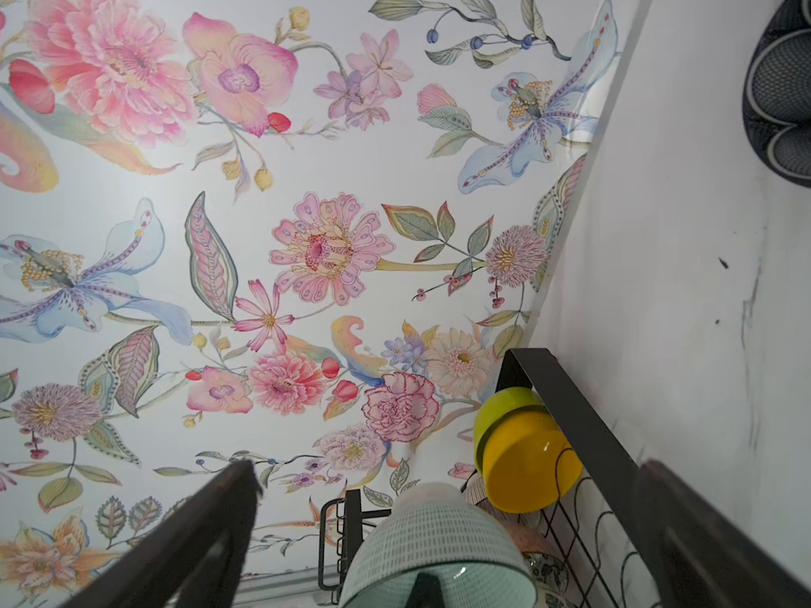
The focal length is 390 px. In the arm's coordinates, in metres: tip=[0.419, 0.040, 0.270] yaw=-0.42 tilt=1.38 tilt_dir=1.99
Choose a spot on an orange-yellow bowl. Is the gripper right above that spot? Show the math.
Orange-yellow bowl: at (526, 442)
Spot straight below the gripper: right of the image
Offset right in the image ~ -0.284 m
Offset up in the image ~ -0.044 m
Image right, in the arm's axes = (cos(yaw), sin(yaw)) = (cos(-0.42), sin(-0.42)) = (0.913, -0.408)
Image up, in the arm's axes = (-sin(yaw), cos(yaw)) = (0.408, 0.913)
Move = offset right * image right + offset up * image up = -0.284 * (0.913, -0.408) + (-0.044) * (0.408, 0.913) = (-0.277, 0.076) m
Goal = tip + move = (0.419, 0.040) + (-0.277, 0.076) = (0.142, 0.116) m
Distance to move = sqrt((-0.277)**2 + 0.076**2) = 0.287 m
Lined up (within 0.02 m)? 0.287 >= 0.02, so no
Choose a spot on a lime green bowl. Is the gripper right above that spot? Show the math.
Lime green bowl: at (510, 401)
Spot straight below the gripper: right of the image
Offset right in the image ~ -0.316 m
Offset up in the image ~ -0.009 m
Image right, in the arm's axes = (cos(yaw), sin(yaw)) = (cos(-0.42), sin(-0.42)) = (0.913, -0.408)
Image up, in the arm's axes = (-sin(yaw), cos(yaw)) = (0.408, 0.913)
Move = offset right * image right + offset up * image up = -0.316 * (0.913, -0.408) + (-0.009) * (0.408, 0.913) = (-0.292, 0.121) m
Goal = tip + move = (0.419, 0.040) + (-0.292, 0.121) = (0.127, 0.161) m
Distance to move = sqrt((-0.292)**2 + 0.121**2) = 0.316 m
Lined up (within 0.02 m)? 0.316 >= 0.02, so no
